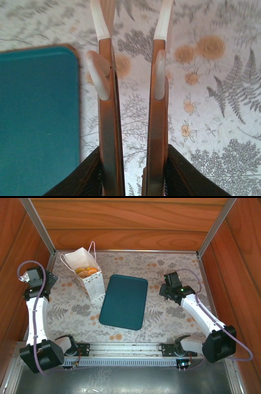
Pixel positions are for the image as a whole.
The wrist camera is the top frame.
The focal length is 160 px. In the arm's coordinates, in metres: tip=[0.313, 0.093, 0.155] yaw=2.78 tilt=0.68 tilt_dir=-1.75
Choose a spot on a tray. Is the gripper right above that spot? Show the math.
Tray: at (37, 118)
Going straight down, the gripper lands at: (134, 152)
Gap right in the image ≈ -0.178 m
Gap up in the image ≈ 0.034 m
Image right, in the arm's axes = (cos(yaw), sin(yaw)) = (cos(2.78), sin(2.78)) = (-0.935, 0.354)
Image up, in the arm's axes = (-sin(yaw), cos(yaw)) = (-0.354, -0.935)
Move = gap right * image right + gap up * image up = -0.178 * (-0.935, 0.354) + 0.034 * (-0.354, -0.935) = (0.154, -0.095) m
Goal = tip + move = (0.313, 0.093) + (0.154, -0.095) = (0.467, -0.002) m
Length of the move = sqrt(0.154^2 + (-0.095)^2) = 0.181 m
Lined up (within 0.02 m)? 0.181 >= 0.02, so no
